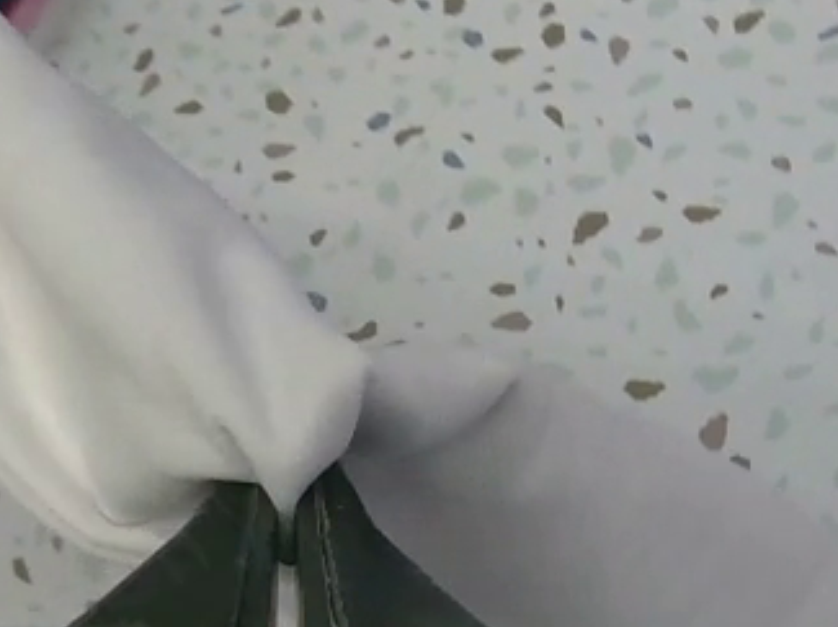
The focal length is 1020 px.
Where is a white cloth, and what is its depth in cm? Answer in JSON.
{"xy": [107, 334], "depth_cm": 14.7}
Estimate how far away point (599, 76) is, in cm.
60.3
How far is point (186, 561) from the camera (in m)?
0.10
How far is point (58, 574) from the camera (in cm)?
55.6
